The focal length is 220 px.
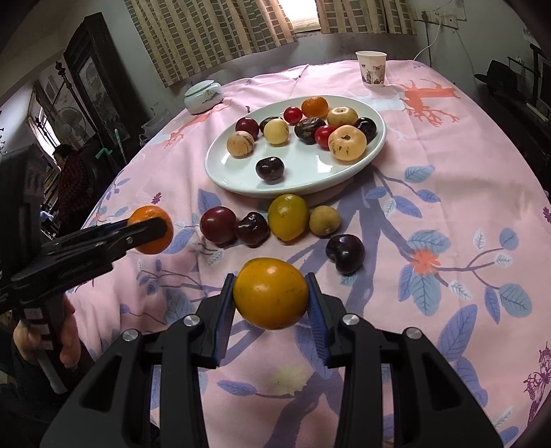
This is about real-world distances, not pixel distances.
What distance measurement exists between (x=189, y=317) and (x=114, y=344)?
33 millimetres

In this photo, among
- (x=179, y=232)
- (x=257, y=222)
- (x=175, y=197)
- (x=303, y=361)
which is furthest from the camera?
(x=175, y=197)

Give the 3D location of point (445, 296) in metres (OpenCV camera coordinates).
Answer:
(0.130, 0.055, 0.120)

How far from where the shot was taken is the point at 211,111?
0.538 m

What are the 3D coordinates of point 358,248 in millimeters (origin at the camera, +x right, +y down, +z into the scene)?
(64, 19, 157)

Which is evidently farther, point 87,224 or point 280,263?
point 87,224

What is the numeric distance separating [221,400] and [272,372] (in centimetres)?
4.3

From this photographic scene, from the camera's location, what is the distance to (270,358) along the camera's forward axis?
138mm

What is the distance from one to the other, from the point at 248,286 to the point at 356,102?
1.049ft

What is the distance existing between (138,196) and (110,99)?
1485 millimetres

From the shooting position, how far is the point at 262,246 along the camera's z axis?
20.9cm

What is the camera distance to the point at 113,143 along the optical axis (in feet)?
4.615

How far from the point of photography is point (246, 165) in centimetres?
29.6

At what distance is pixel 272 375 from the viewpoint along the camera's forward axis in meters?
0.128

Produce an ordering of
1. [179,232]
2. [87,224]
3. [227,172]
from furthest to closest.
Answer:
[87,224], [227,172], [179,232]

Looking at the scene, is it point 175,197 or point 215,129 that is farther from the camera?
point 215,129

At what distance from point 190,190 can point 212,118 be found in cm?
27.7

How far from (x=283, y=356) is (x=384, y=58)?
54.2cm

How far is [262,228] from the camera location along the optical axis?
205mm

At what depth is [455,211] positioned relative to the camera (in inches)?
6.23

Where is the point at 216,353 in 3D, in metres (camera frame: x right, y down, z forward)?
(-0.020, 0.045, 0.063)

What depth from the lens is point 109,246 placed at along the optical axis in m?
0.112

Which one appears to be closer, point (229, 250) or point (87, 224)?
point (229, 250)
